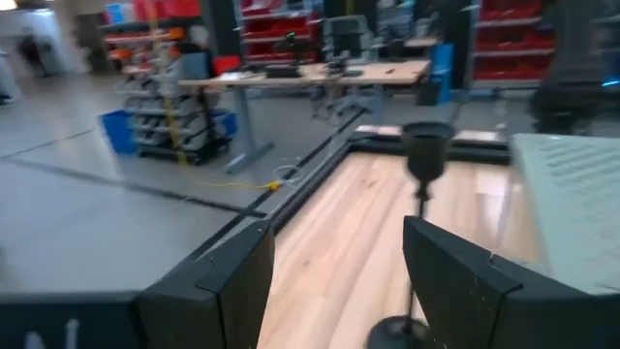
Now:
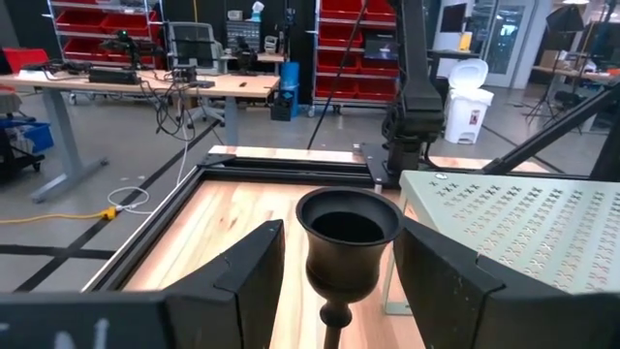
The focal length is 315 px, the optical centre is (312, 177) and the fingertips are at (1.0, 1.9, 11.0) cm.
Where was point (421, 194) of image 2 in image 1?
[527, 155]
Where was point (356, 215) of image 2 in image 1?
[434, 135]
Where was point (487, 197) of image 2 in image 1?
[600, 157]
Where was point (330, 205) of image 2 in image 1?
[420, 130]
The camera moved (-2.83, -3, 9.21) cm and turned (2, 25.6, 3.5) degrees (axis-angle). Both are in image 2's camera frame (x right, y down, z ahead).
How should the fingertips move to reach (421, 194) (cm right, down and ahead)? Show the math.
Match in image 1: (527, 155)
Lens distortion: small
With the camera's turn undone = (527, 155) rotated by (-2, -25.6, -3.5) degrees = (359, 162)
Shift in x = 359 - 421 = -62 px
Pixels from centre = 359 - 312 = 47 px
Depth = (focal length * move right - pixels from centre * move ahead) / shift = (315 * (-2.83) - 47 * 9.21) / (-62) = (-891.45 - 432.87) / (-62) = -1324.32 / (-62) = 21.4 cm
Right of the camera = (x - centre x) * depth / focal length = (421 - 312) * 21.4 / 315 = 7.4 cm
Down from the camera = (y - centre y) * depth / focal length = (194 - 177) * 21.4 / 315 = 1.2 cm
From the fingertips = (right, down, depth) - fingertips = (7.4, 1.2, 21.4) - (1.0, 1.9, 11.0) = (6.4, -0.7, 10.4) cm
Between the fingers? no
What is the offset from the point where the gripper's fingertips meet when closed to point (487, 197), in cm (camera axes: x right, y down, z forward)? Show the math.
Match in image 1: (600, 157)
Lens distortion: small
With the camera's turn undone = (600, 157) rotated by (-2, -25.6, -3.5) degrees = (406, 162)
Shift in x = 406 - 487 = -81 px
Pixels from centre = 406 - 312 = 94 px
Depth = (focal length * move right - pixels from centre * move ahead) / shift = (315 * (-2.83) - 94 * 9.21) / (-81) = (-891.45 - 865.74) / (-81) = -1757.19 / (-81) = 21.7 cm
Right of the camera = (x - centre x) * depth / focal length = (487 - 312) * 21.7 / 315 = 12.1 cm
Down from the camera = (y - centre y) * depth / focal length = (197 - 177) * 21.7 / 315 = 1.4 cm
From the fingertips = (right, down, depth) - fingertips = (12.1, 1.4, 21.7) - (1.0, 1.9, 11.0) = (11.1, -0.5, 10.7) cm
Between the fingers? no
